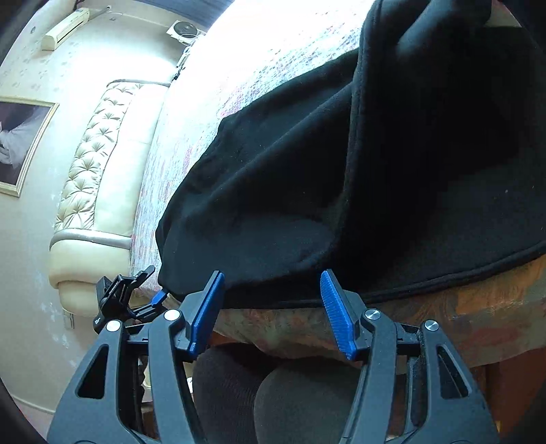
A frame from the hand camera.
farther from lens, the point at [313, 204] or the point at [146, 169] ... the point at [146, 169]
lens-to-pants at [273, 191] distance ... 16.8 cm
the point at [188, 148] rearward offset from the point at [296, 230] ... 31.8 cm
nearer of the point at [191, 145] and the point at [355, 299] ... the point at [355, 299]
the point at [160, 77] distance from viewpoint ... 125.1 cm
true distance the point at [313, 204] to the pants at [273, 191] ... 3.6 cm
